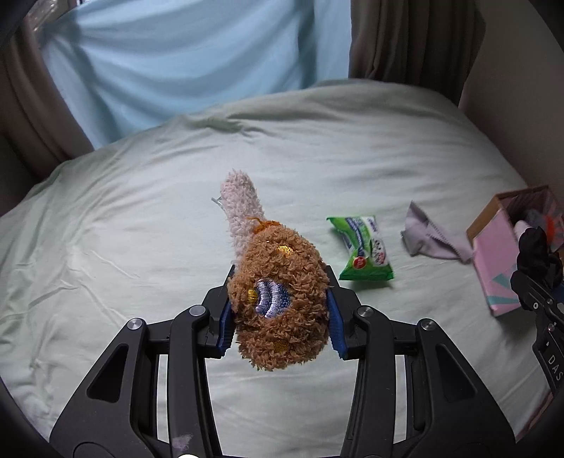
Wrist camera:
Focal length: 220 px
1. Would the fuzzy brown plush sock be farther from the viewpoint than pixel (x=433, y=176)? Write 1 for yes and 0 for no. If it isn't there, say N/A.
0
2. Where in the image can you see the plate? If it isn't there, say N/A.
N/A
